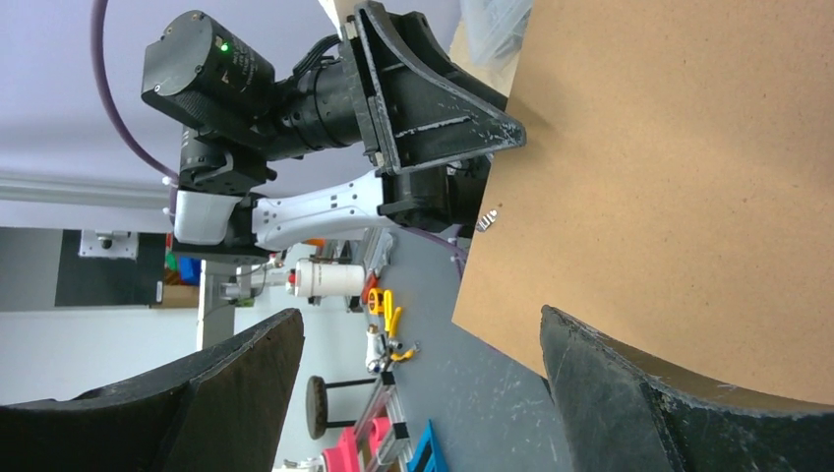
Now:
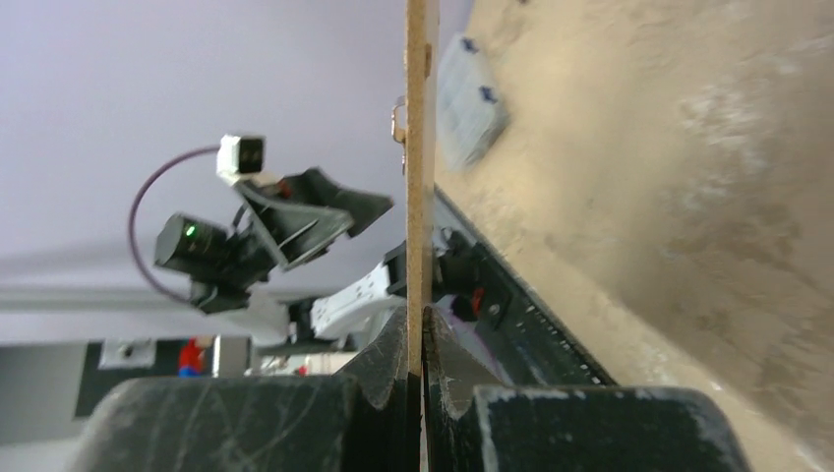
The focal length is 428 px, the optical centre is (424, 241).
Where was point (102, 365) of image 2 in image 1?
[82, 252]
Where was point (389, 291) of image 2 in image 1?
[382, 211]
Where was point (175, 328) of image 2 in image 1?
[155, 224]
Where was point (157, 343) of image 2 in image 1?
[139, 236]
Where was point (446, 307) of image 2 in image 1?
[452, 235]
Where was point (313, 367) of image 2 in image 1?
[303, 275]
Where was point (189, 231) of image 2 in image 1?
moved
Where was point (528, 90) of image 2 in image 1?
out of view
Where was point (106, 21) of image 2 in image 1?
out of view
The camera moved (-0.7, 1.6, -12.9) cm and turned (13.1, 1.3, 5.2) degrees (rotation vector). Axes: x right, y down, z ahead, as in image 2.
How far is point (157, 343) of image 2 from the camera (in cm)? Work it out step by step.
Match in image 1: (139, 236)
Lens distortion: small
Without the rotation = (139, 236) rotated by (-13.1, -1.3, -5.2) degrees = (121, 364)
Disparity in x = 121 - 157 = -36 px
Pixels from centre = 121 - 424 = -303 px
Depth = (focal length * move right - pixels from centre * move ahead) / disparity = (428 * (-0.7) - (-303) * (-12.9)) / (-36) = (-299.6 - 3908.7) / (-36) = -4208.3 / (-36) = 116.9 cm
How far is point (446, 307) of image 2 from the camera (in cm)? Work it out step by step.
Match in image 1: (452, 235)
Lens distortion: small
Without the rotation = (452, 235) rotated by (-13.1, -1.3, -5.2) degrees = (447, 332)
Disparity in y = 332 - 307 = 25 px
Pixels from centre = 332 - 241 = 91 px
Depth = (focal length * move down - pixels from centre * move ahead) / disparity = (428 * 1.6 - 91 * (-12.9)) / 25 = (684.8 - (-1173.9)) / 25 = 1858.7 / 25 = 74.3 cm
